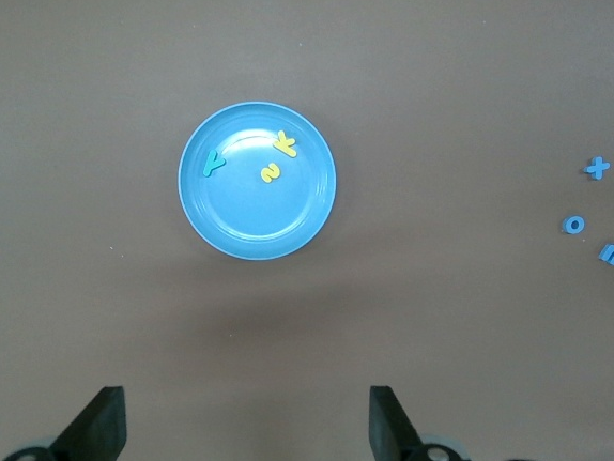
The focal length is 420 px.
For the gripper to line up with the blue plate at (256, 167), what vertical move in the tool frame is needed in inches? up 4.8
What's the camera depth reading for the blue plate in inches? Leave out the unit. 21.1
